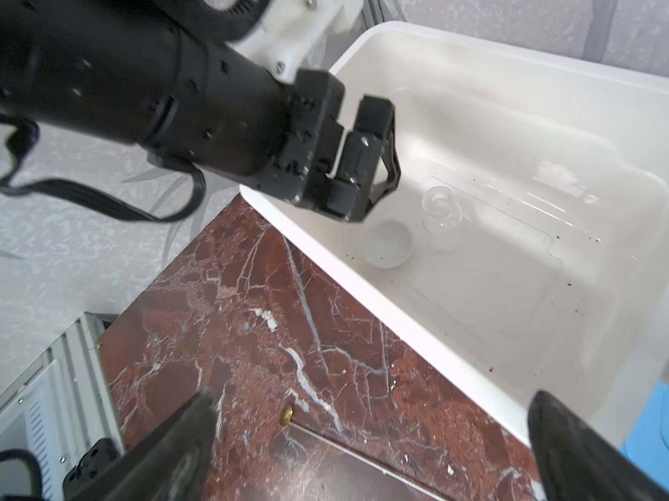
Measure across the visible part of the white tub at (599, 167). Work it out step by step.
True span: about 23.7 cm
Edges: (413, 347), (579, 60)
Span in the image = sqrt((579 - 413)^2 + (347 - 60)^2) = 332 px
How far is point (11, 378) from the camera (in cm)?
51.6
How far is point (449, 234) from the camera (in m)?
0.390
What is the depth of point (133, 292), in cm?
58.3
